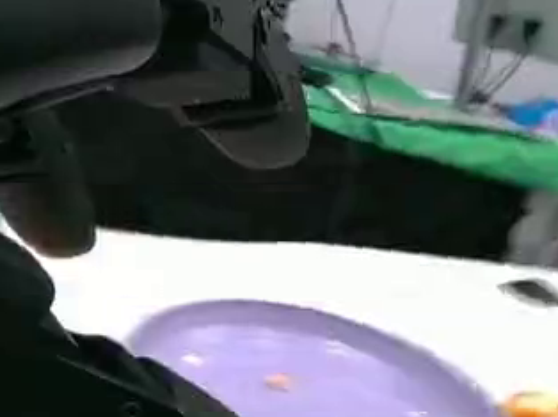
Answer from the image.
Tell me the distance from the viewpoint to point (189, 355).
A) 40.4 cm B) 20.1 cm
A
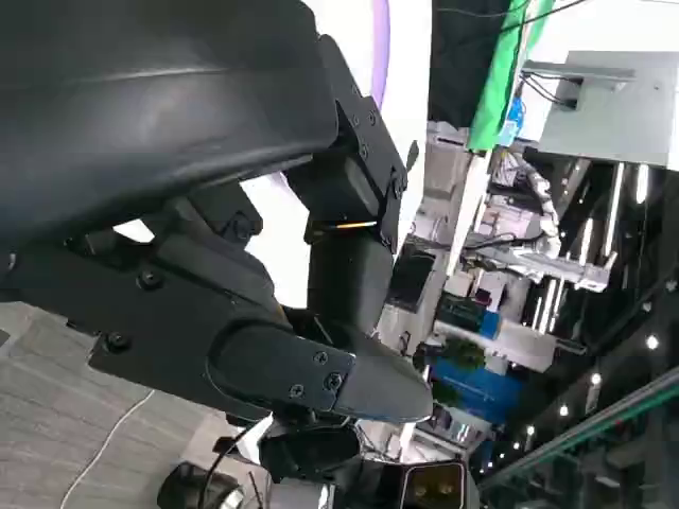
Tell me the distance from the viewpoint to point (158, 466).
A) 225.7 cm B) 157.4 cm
B
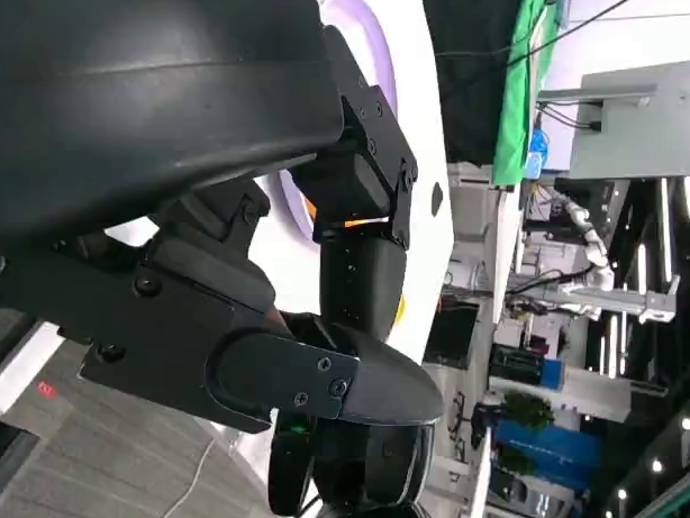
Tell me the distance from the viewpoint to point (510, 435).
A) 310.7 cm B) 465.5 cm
B
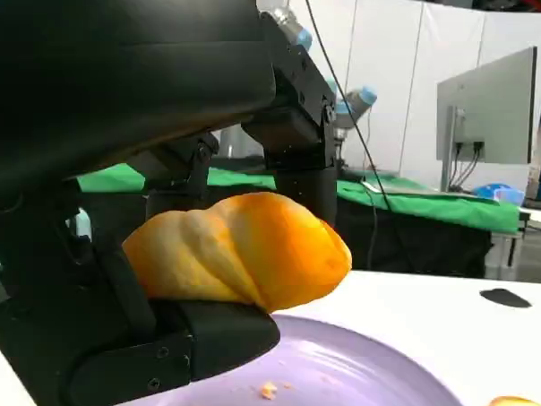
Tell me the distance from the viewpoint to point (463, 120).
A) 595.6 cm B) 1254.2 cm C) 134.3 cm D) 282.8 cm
C
